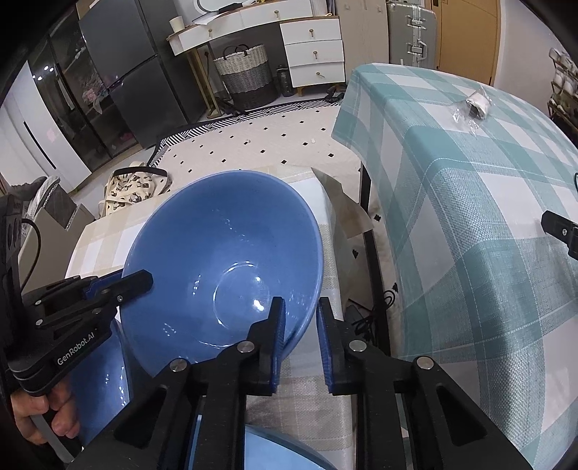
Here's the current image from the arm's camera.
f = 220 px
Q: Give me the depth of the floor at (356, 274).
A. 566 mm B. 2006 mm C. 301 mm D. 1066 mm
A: A
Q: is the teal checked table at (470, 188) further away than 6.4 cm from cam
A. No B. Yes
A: B
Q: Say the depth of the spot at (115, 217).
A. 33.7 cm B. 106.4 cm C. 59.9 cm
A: A
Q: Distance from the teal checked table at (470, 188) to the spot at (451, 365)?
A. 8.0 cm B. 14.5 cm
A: B
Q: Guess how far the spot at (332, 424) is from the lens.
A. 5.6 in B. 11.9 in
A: A
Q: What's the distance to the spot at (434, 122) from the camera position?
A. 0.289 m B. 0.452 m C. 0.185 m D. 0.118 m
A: C
